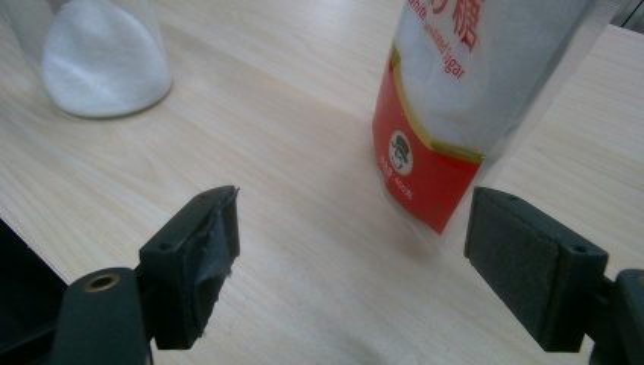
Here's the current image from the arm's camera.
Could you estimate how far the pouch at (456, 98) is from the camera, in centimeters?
12.8 centimeters
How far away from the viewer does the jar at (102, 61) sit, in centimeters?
20.6 centimeters
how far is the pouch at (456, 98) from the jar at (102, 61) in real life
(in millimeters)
210 millimeters
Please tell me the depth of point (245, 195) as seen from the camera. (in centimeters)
19.3 centimeters
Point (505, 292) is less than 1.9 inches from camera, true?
no
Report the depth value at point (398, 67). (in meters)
0.165 meters
